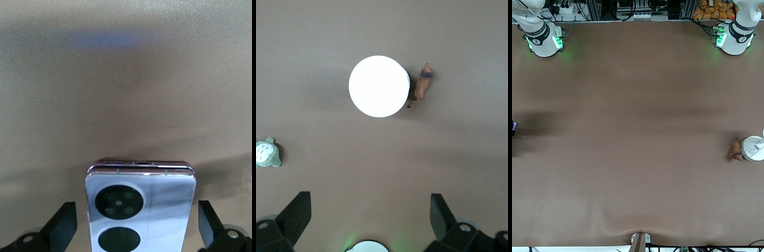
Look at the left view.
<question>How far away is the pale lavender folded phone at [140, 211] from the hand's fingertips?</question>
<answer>11 millimeters</answer>
